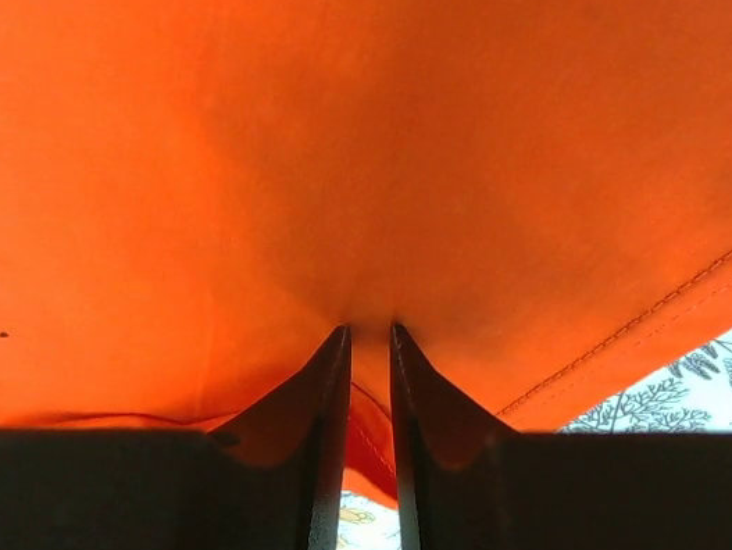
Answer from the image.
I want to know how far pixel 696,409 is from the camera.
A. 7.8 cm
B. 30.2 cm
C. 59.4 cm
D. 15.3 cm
D

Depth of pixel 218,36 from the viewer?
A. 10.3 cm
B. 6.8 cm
A

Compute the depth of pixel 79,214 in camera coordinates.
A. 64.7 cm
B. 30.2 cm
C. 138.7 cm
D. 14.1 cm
D

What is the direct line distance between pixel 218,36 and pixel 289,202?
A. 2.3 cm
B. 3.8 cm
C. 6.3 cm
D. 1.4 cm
B

